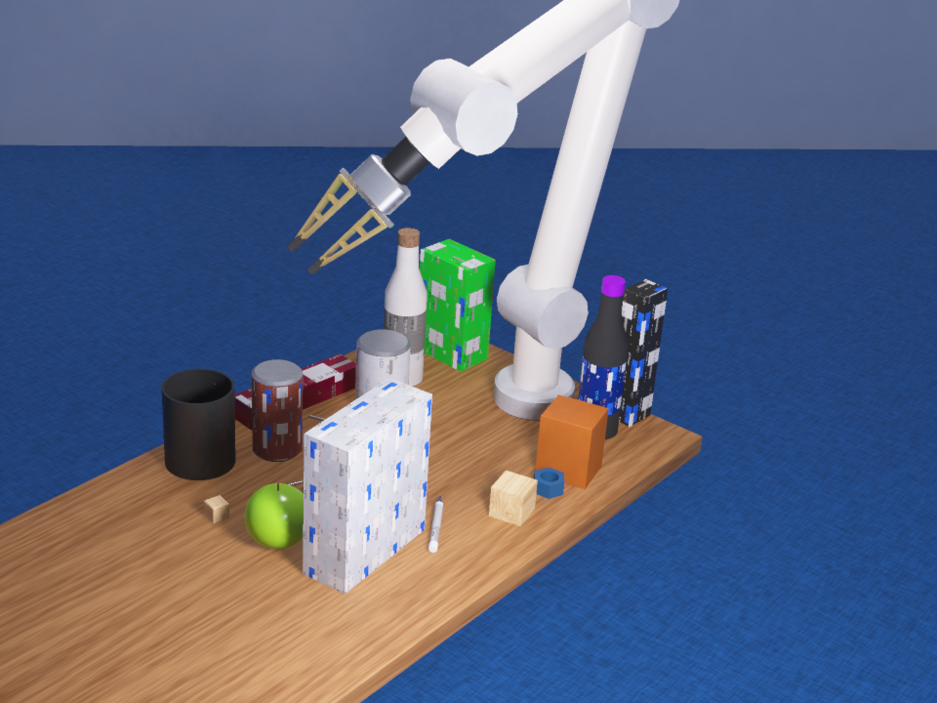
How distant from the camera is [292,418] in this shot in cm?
193.5

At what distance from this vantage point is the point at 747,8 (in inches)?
192.40

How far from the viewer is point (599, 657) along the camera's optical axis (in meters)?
2.73

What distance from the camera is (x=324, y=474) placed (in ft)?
5.47

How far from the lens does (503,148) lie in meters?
4.99

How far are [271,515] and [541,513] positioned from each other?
0.35 m

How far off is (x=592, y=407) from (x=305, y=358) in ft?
5.85

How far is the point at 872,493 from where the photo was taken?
10.719 ft

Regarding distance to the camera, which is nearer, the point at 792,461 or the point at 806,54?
the point at 792,461

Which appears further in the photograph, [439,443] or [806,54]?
[806,54]

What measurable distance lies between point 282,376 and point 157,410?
5.086ft

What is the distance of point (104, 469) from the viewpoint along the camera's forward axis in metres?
3.17

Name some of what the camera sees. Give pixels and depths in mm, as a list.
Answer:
- nut [549, 482]: 1921 mm
- can [277, 410]: 1919 mm

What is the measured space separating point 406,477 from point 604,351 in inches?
14.75

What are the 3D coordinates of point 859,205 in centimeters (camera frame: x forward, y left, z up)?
(473.9, -124.4, 46.4)

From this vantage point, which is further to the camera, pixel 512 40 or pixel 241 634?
pixel 512 40

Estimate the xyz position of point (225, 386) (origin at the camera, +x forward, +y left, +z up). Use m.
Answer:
(1.932, 0.315, -0.045)

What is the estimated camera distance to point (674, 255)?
4315 mm
